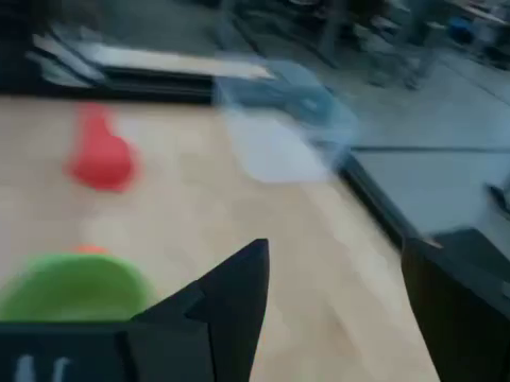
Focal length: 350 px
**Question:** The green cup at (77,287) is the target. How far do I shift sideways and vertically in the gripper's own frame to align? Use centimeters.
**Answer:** left 14.6 and down 7.0

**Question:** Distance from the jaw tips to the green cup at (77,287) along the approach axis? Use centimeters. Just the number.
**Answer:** 7.8

